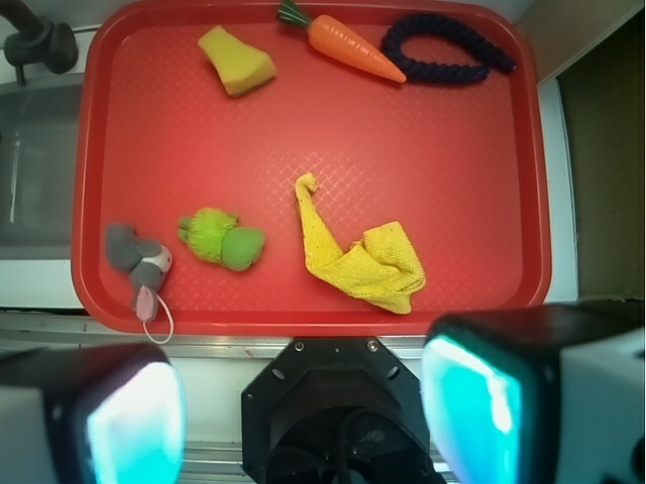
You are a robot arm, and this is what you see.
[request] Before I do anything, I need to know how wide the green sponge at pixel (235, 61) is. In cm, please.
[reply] about 3.9 cm
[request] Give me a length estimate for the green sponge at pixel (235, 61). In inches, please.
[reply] about 2.7 in
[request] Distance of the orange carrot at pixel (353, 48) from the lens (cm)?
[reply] about 28.7 cm
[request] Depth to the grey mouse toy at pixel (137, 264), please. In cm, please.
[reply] about 26.2 cm
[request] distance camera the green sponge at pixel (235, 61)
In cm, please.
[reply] about 28.4 cm
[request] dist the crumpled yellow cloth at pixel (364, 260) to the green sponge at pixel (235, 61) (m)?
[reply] about 0.206 m
